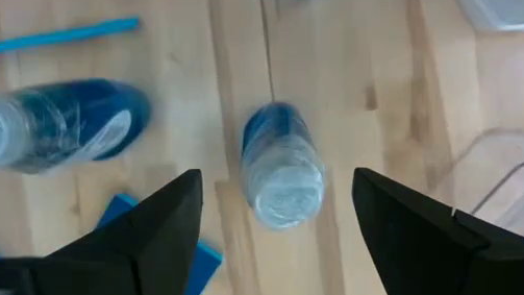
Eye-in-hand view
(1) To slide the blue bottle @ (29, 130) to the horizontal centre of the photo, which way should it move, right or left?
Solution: right
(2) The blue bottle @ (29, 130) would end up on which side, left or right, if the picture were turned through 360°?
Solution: left
